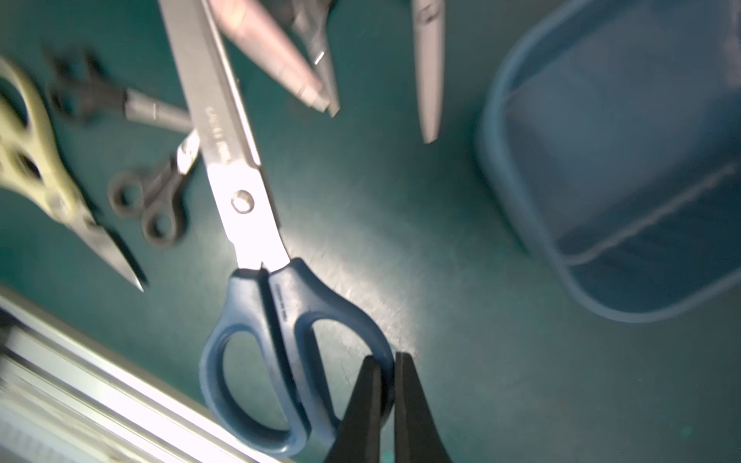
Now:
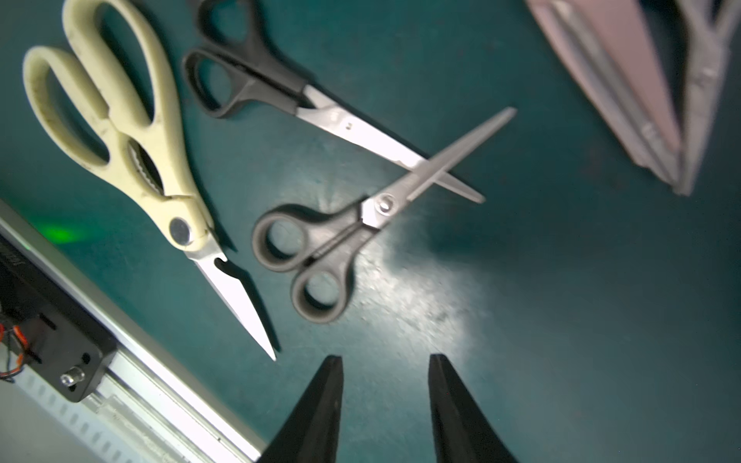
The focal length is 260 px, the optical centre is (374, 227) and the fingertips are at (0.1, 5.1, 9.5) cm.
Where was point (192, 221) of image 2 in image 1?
[64, 196]
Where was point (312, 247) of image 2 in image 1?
[147, 192]
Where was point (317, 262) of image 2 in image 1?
[152, 202]
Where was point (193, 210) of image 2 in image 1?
[65, 188]
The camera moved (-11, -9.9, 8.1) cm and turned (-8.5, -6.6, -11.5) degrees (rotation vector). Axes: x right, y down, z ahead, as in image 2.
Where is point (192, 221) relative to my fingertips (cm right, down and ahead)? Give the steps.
In image 1: (64, 196)
Lens distortion: small
With the camera's turn undone = (64, 196) rotated by (8.5, 6.6, 11.5) degrees = (131, 108)
Parallax in y = 108 − 221 = -113 px
Pixels from centre = 108 − 227 = -119 px
Depth = (focal length × move down − pixels from centre × move ahead) / parallax = (260 × (-9.9) − (-119) × 8.1) / (-113) = (-2574 − (-963.9)) / (-113) = -1610.1 / (-113) = 14.2 cm
Right of the camera = (x − centre x) × depth / focal length = (192 − 374) × 14.2 / 260 = -9.9 cm
Down from the camera = (y − centre y) × depth / focal length = (221 − 227) × 14.2 / 260 = -0.3 cm
From the fingertips = (right, down, depth) − fingertips = (-9.9, -0.3, 14.2) − (0.1, 5.1, 9.5) = (-10.0, -5.4, 4.7) cm
Between the fingers? no
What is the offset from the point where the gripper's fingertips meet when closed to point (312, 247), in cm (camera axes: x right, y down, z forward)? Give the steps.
In image 1: (147, 192)
Lens distortion: small
With the camera's turn undone = (147, 192) rotated by (8.5, 6.6, 11.5) degrees = (201, 116)
Parallax in y = 116 − 247 = -131 px
Pixels from centre = 116 − 227 = -111 px
Depth = (focal length × move down − pixels from centre × move ahead) / parallax = (260 × (-9.9) − (-111) × 8.1) / (-131) = (-2574 − (-899.1)) / (-131) = -1674.9 / (-131) = 12.8 cm
Right of the camera = (x − centre x) × depth / focal length = (312 − 374) × 12.8 / 260 = -3.1 cm
Down from the camera = (y − centre y) × depth / focal length = (247 − 227) × 12.8 / 260 = 1.0 cm
From the fingertips = (right, down, depth) − fingertips = (-3.1, 1.0, 12.8) − (0.1, 5.1, 9.5) = (-3.2, -4.1, 3.3) cm
Between the fingers? no
